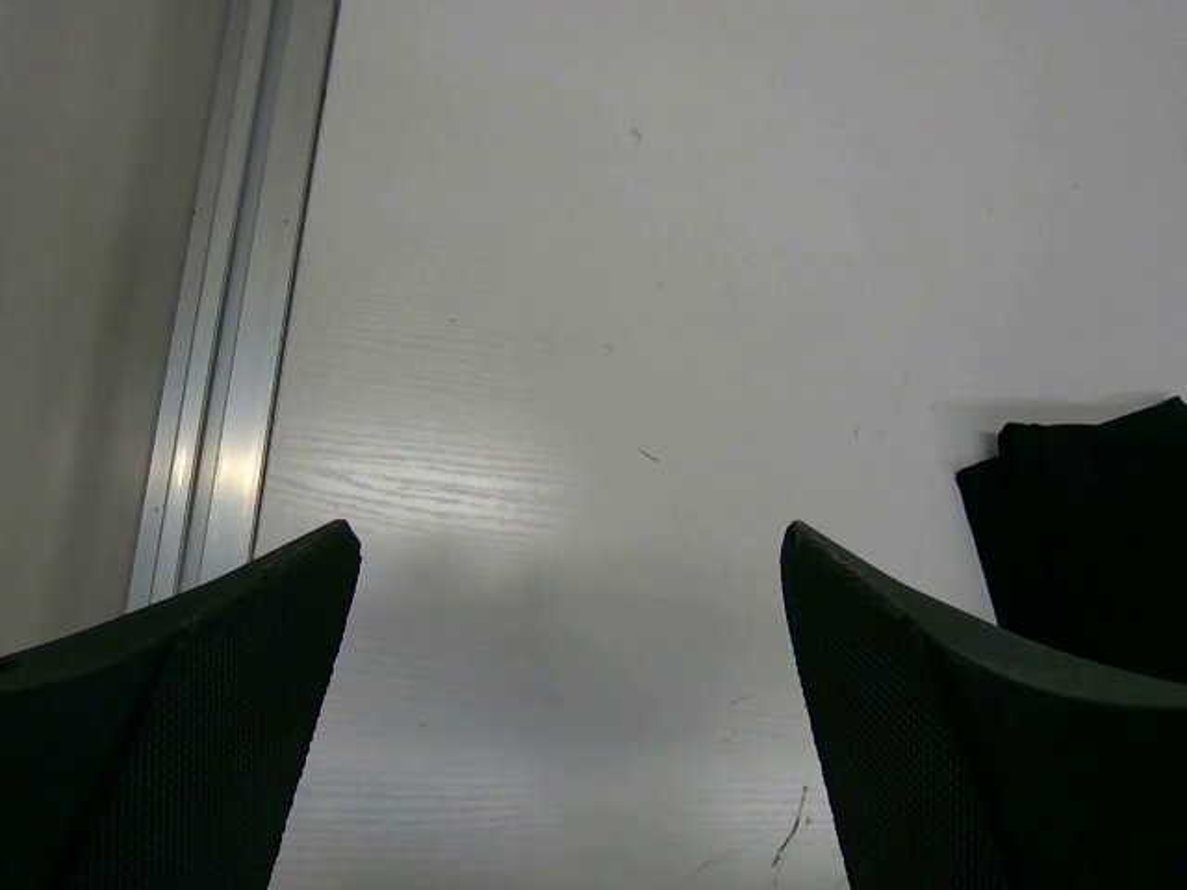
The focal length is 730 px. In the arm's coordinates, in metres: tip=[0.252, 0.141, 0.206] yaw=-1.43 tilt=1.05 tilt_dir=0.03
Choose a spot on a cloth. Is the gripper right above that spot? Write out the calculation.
Cloth: pixel (1078, 508)
Going straight down, the gripper lands at: (500, 549)
Error right in the picture ≈ 0.318 m
Error up in the picture ≈ 0.026 m
Picture right, in the arm's axes = (cos(yaw), sin(yaw)) = (cos(-1.43), sin(-1.43)) = (0.140, -0.990)
Picture up, in the arm's axes = (-sin(yaw), cos(yaw)) = (0.990, 0.140)
Move = error right × picture right + error up × picture up = 0.318 × (0.140, -0.990) + 0.026 × (0.990, 0.140) = (0.070, -0.311) m
Goal = tip + move = (0.252, 0.141) + (0.070, -0.311) = (0.322, -0.170) m
Length of the move = √(0.070² + (-0.311)²) = 0.319 m
Lined up (within 0.02 m)? 0.319 ≥ 0.02, so no
